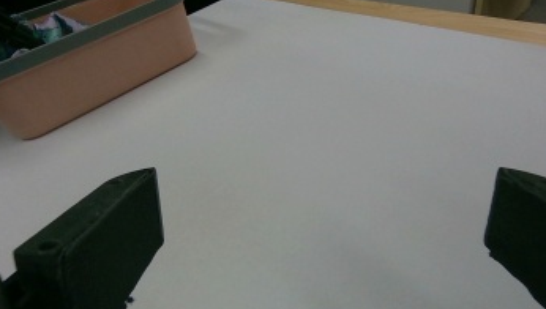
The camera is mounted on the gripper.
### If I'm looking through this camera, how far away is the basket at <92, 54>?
39.5 cm.

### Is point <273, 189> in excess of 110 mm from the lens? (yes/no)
Yes

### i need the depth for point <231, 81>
Roughly 40.7 cm from the viewpoint.

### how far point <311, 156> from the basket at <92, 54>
Roughly 28.6 cm in a straight line.

